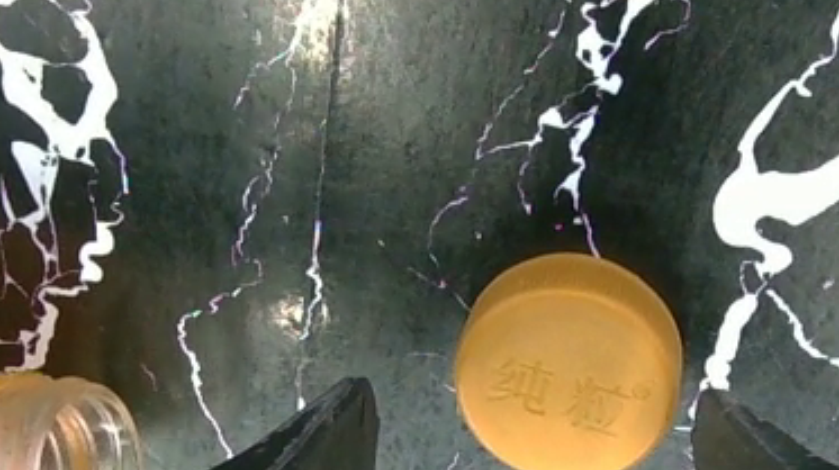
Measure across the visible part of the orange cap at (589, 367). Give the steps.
True span ≈ 3.7 cm
Endpoints: (455, 367), (680, 367)
Span in the image = 680 - 455 = 225 px
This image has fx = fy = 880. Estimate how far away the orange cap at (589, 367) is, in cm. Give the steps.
Depth = focal length * true span / span in the image = 880 * 3.7 / 225 = 14.5 cm
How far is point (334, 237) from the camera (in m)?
0.16
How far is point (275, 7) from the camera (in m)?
0.14
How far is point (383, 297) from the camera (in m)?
0.16
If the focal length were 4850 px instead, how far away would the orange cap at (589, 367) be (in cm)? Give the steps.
Depth = focal length * true span / span in the image = 4850 * 3.7 / 225 = 79.8 cm
